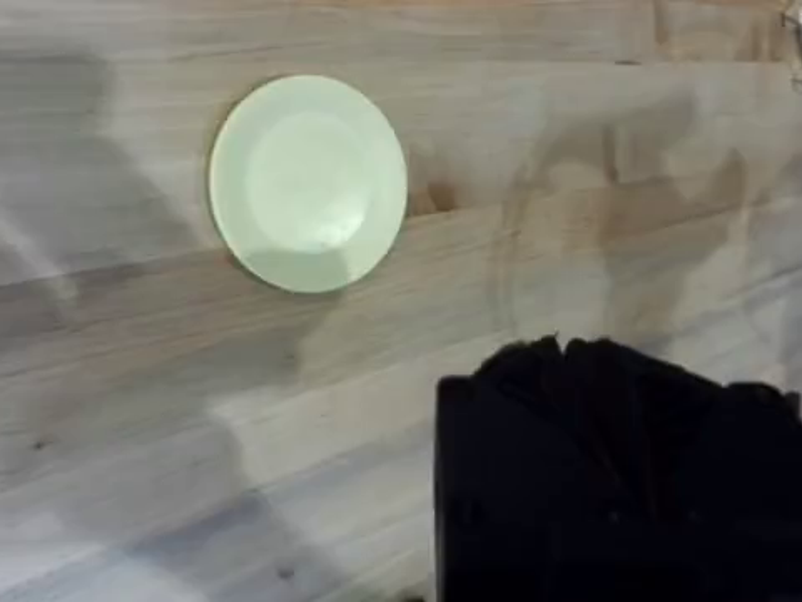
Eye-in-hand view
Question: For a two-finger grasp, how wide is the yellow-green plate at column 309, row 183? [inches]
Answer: Approximately 4.5 in.

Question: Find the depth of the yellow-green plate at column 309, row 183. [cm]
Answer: The camera is 32.9 cm from the yellow-green plate at column 309, row 183.

